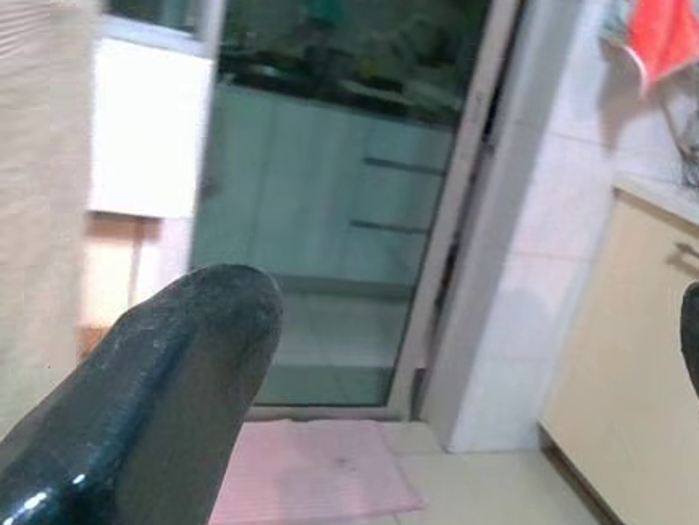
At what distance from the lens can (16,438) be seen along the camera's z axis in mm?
64

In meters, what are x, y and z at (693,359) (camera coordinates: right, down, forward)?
(0.052, 0.015, 0.094)

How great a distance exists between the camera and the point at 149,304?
0.083m

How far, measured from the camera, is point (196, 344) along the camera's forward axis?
0.247ft

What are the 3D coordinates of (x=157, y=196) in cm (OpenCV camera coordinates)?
(-18.3, -6.4, 65.0)

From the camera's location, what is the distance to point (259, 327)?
0.094m

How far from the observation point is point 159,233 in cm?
68.2

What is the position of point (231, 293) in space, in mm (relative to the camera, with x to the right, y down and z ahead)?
(-15, 4, 88)

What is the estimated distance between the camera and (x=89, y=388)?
6.7cm

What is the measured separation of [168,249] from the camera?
2.327 ft

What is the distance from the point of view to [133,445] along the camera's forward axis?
0.208ft

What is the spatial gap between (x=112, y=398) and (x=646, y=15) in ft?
3.967

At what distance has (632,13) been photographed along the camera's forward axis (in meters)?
1.077
